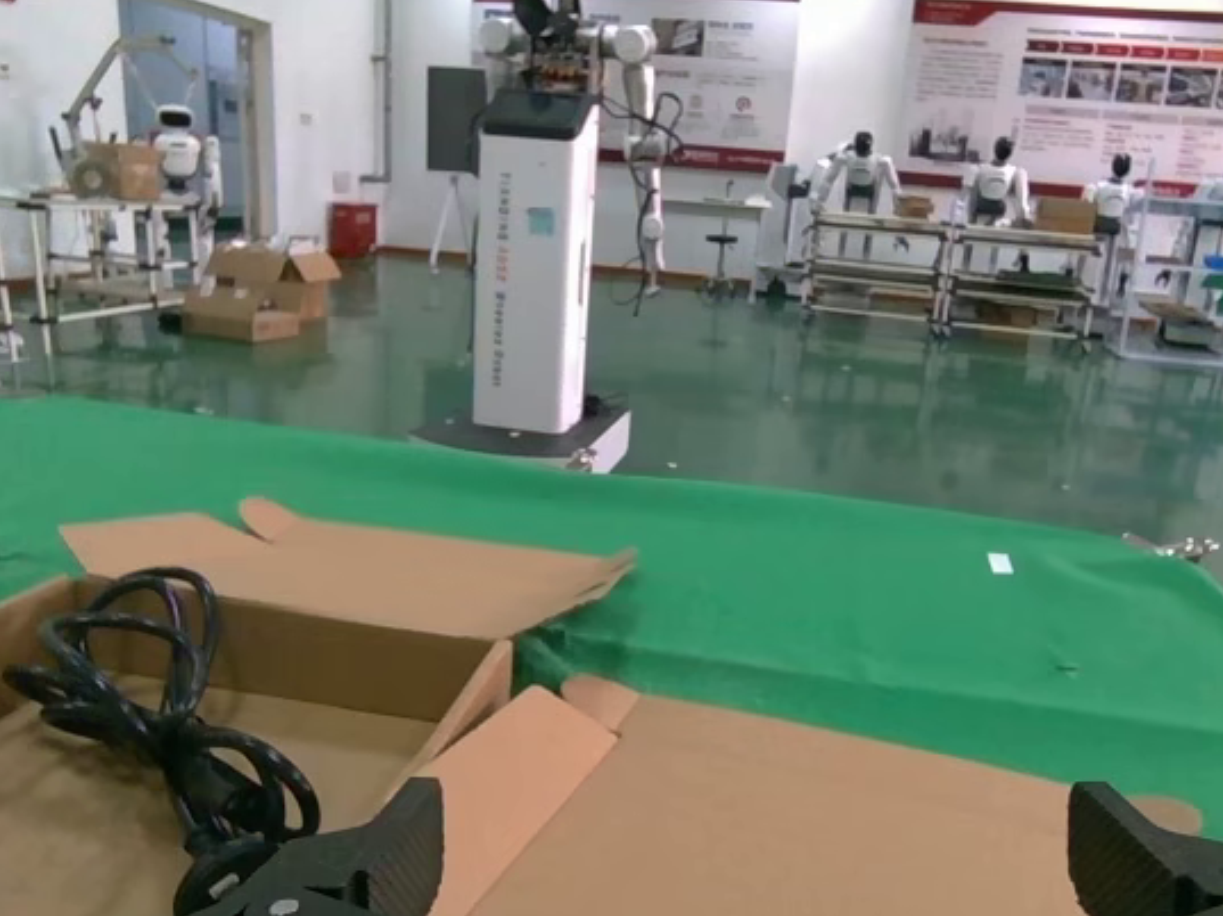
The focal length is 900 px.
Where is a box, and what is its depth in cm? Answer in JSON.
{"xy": [1060, 215], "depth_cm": 609.5}
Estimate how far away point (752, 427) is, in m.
3.781
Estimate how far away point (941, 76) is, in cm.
641.4
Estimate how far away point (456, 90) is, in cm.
675.4
